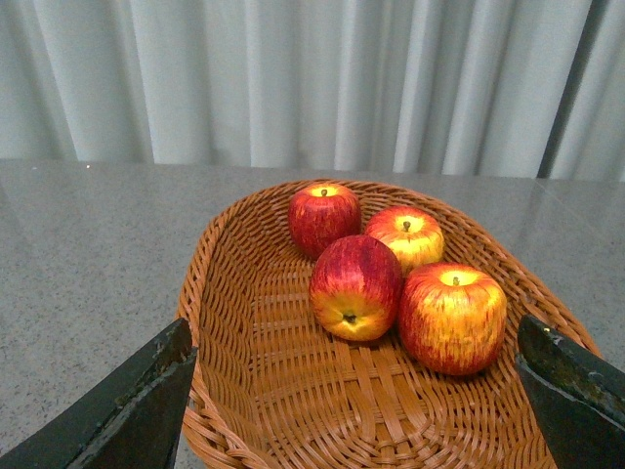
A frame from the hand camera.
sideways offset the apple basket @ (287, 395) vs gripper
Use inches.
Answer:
1.0 inches to the left
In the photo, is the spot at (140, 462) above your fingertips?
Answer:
no
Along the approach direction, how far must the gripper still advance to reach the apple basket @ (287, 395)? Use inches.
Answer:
3.4 inches
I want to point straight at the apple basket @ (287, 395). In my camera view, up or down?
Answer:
down
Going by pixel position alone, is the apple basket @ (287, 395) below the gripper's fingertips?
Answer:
yes
